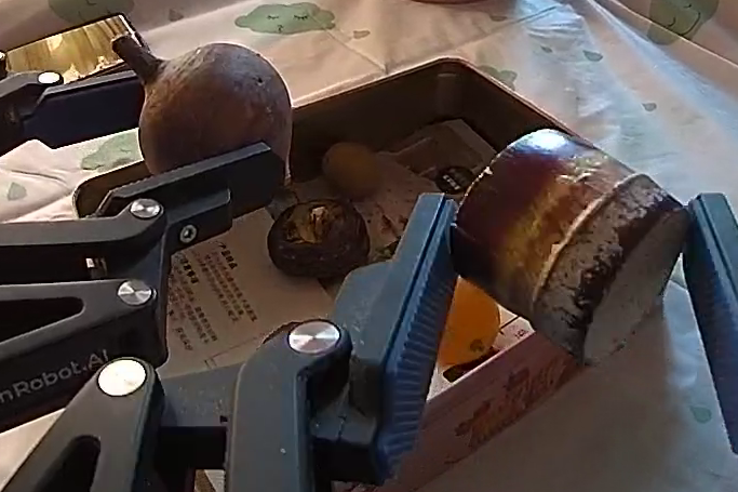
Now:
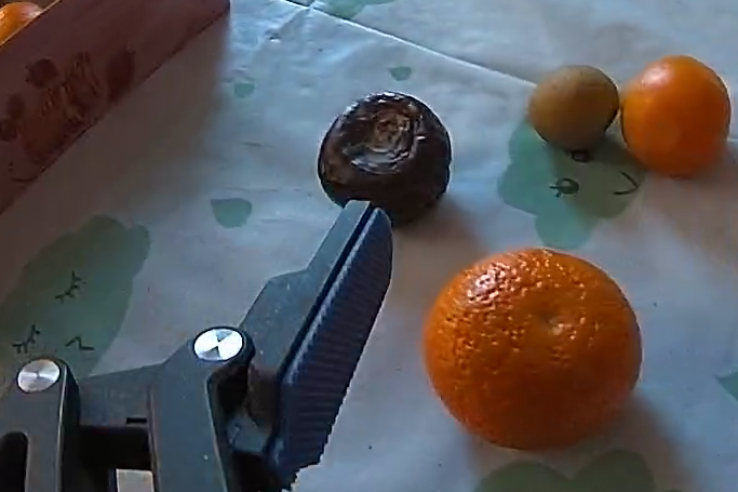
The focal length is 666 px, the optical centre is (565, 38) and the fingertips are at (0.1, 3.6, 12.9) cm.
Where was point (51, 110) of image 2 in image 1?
[506, 407]
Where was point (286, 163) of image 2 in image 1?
out of view
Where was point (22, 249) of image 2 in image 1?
out of view
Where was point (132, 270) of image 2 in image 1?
out of view
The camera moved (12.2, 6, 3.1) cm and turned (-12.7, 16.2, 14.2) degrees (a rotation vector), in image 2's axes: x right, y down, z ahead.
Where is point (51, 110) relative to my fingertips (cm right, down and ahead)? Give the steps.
Same point in image 1: (506, 407)
Lens distortion: too large to triangulate
Estimated depth ≈ 17.3 cm
Right of the camera ≈ -17.3 cm
Down from the camera ≈ 2.4 cm
Offset = (right, down, depth) - fingertips = (-17.3, 2.4, 17.3) - (0.1, 3.6, 12.9) = (-17.4, -1.2, 4.4) cm
Between the fingers? no
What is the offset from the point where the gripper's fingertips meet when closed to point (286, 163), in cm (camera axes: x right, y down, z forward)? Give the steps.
Same point in image 1: out of view, so can't triangulate
Estimated depth ≈ 19.0 cm
Right of the camera ≈ -8.6 cm
Down from the camera ≈ 3.9 cm
Offset = (right, down, depth) - fingertips = (-8.6, 3.9, 19.0) - (0.1, 3.6, 12.9) = (-8.7, 0.3, 6.1) cm
Between the fingers? no
